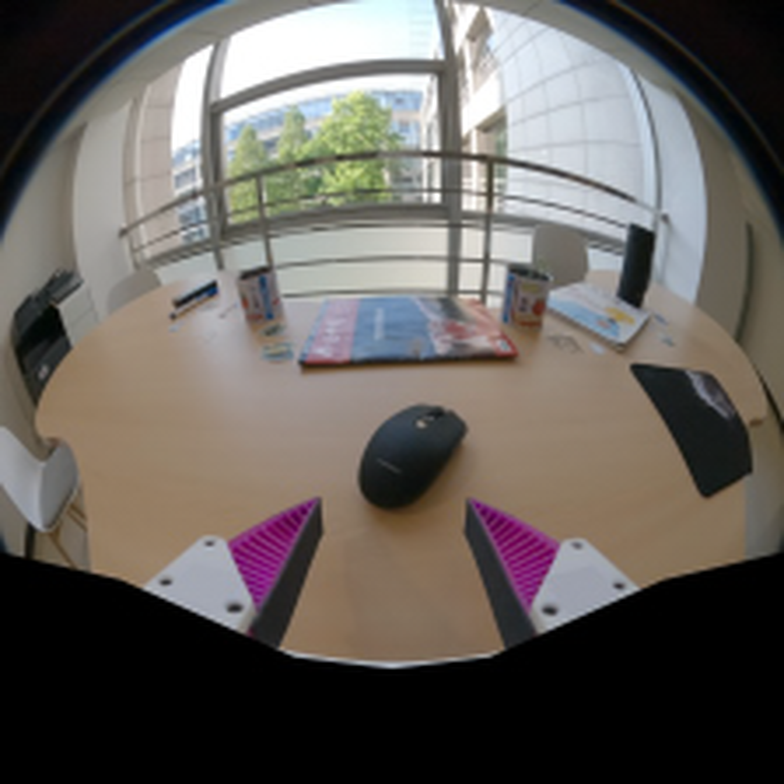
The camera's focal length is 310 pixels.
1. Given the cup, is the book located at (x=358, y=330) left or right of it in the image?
left
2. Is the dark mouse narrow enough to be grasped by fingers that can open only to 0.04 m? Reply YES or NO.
NO
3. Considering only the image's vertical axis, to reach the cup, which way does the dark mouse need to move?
up
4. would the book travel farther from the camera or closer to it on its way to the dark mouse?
closer
